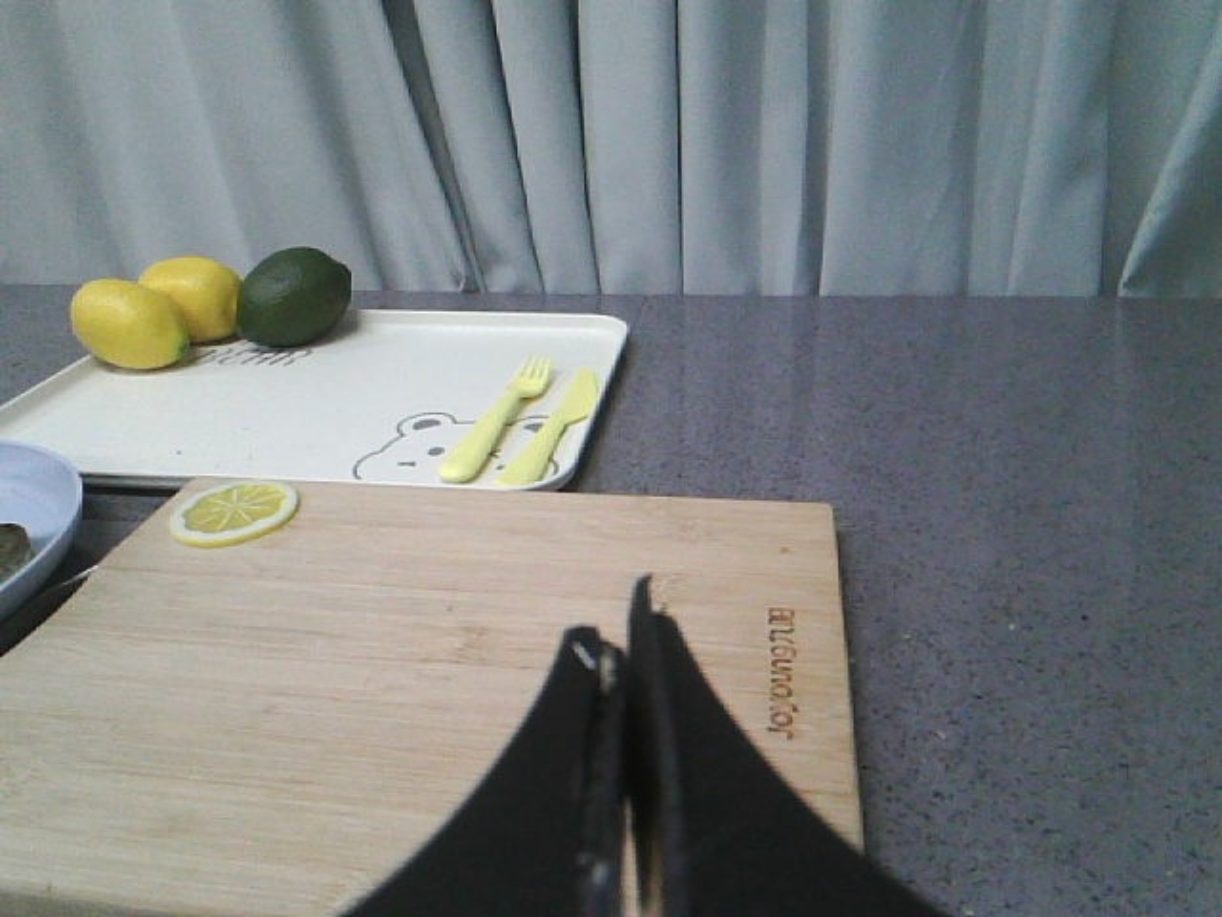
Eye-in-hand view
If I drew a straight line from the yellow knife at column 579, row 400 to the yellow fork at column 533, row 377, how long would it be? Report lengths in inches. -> 1.9
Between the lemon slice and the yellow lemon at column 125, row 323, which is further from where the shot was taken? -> yellow lemon
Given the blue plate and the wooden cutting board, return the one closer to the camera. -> wooden cutting board
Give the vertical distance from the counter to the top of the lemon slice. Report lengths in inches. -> 0.8
